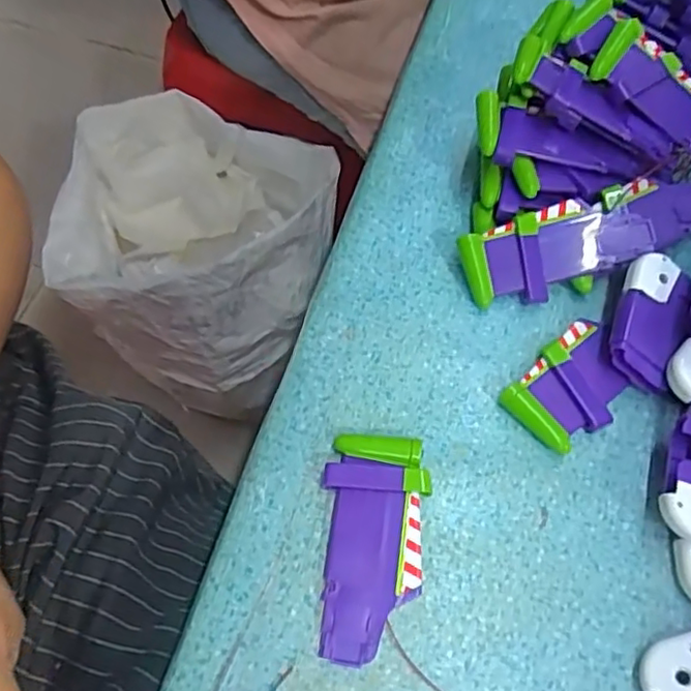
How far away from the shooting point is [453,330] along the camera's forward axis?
12.55 inches

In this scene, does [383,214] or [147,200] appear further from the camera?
[147,200]

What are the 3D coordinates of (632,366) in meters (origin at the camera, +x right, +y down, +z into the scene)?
(0.129, 0.009, 0.291)

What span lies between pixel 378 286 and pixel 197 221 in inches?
21.67

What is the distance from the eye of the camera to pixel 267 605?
26.0cm

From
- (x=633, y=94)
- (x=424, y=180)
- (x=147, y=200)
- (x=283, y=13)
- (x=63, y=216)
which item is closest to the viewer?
(x=633, y=94)

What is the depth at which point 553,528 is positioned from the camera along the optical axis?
0.275 meters

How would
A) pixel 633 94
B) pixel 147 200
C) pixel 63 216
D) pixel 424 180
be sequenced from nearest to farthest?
pixel 633 94 → pixel 424 180 → pixel 63 216 → pixel 147 200

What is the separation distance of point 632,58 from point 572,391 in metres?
0.175

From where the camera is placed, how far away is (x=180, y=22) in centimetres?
82.9

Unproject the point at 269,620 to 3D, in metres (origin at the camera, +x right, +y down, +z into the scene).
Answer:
(-0.030, 0.109, 0.258)

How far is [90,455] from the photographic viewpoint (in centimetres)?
35.6

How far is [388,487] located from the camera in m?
0.273

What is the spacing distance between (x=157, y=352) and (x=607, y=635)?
62.6cm

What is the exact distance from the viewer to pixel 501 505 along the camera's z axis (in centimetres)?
27.9

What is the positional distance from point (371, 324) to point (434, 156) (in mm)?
118

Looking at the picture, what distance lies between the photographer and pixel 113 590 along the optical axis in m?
0.320

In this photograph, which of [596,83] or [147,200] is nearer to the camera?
[596,83]

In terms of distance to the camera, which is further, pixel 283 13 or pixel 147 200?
pixel 147 200

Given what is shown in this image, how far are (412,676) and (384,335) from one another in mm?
148

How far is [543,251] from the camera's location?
319mm

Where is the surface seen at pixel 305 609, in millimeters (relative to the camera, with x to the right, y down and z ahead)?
(-16, 106, 259)

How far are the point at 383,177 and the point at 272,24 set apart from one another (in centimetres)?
41.2
